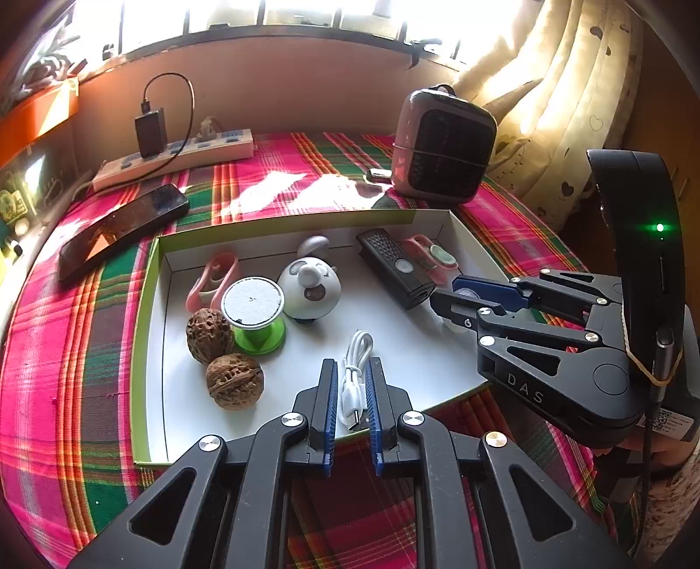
(1) How far does the camera sit from the black phone at (x=122, y=230)?
Solution: approximately 18.1 centimeters
(2) The white power strip at (x=178, y=163) nearer to the lens than the green spool at (x=257, y=313)?
Solution: no
(3) Quick one: the spot at (x=207, y=205) or the white round toy at (x=311, y=284), which is farther out from the camera?
Solution: the spot at (x=207, y=205)
(4) Roughly how much farther back than the spot at (x=556, y=349) is the spot at (x=359, y=287)?
Solution: approximately 9.6 centimeters
